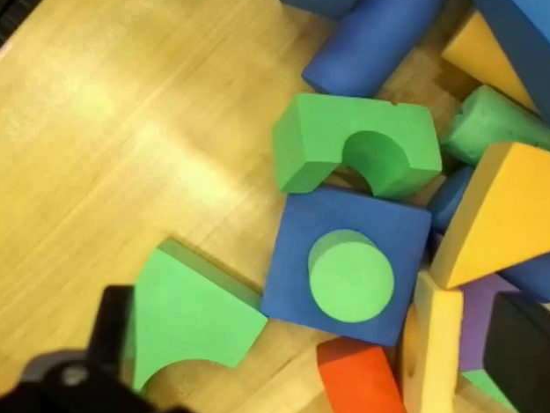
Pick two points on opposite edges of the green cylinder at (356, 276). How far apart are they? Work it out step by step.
Actual size: about 3.9 cm
Opposite edges: (308, 276), (393, 276)
Apparent size = 393 - 308 = 85 px
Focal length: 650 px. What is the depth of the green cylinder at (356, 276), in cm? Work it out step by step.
Distance = focal length * actual size / apparent size = 650 * 3.9 / 85 = 29.8 cm
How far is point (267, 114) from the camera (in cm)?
37.8
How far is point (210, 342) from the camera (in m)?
0.365
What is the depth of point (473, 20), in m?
0.316
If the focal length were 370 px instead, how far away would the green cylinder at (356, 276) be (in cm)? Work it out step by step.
Distance = focal length * actual size / apparent size = 370 * 3.9 / 85 = 17.0 cm
